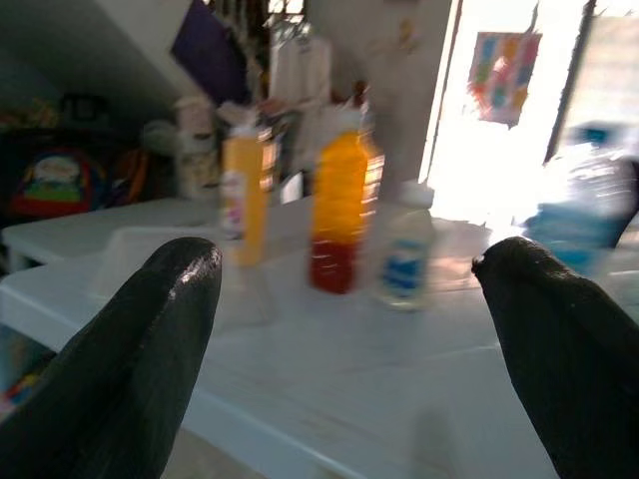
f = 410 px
So how far away from us is the small white bottle in this picture? No need to be exact. Tell me briefly. Not visible? Then just say not visible. The camera is 0.41 metres from the small white bottle.
Depth estimate for the spot at pixel (325, 259), please. No need to be exact. Tell me briefly. It's about 0.43 metres away.
